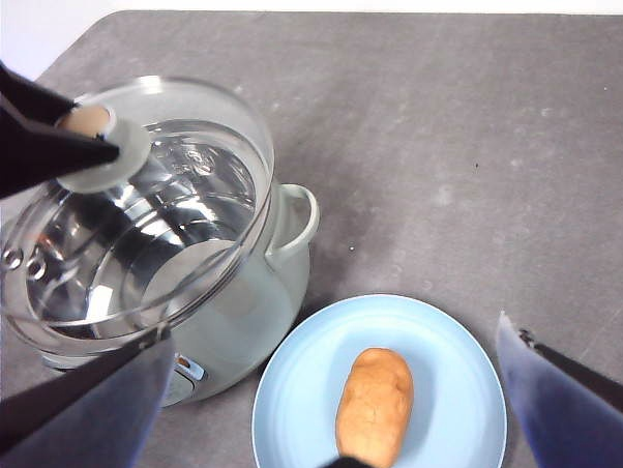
Would a sideways shift to the camera's left take the gripper away from or toward the lid at (116, 261)? Format: JSON
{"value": "toward"}
If the wrist turned the camera away from the lid at (116, 261), would it be turning right or left? Format: JSON
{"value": "right"}
